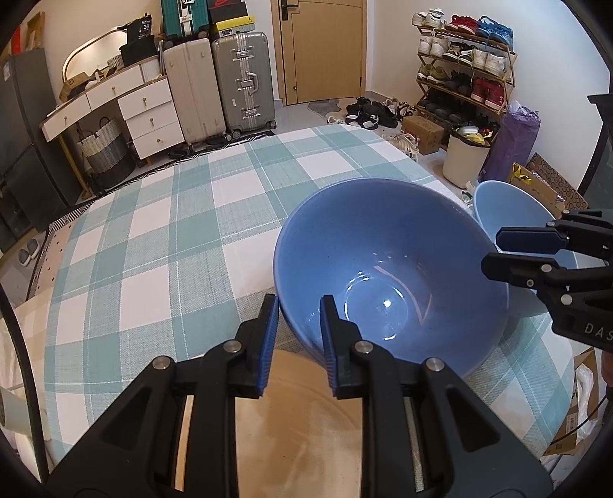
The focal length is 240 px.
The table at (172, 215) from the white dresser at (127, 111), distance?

1747 millimeters.

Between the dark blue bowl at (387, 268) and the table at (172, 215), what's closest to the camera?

The dark blue bowl.

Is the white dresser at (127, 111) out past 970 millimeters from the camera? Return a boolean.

True

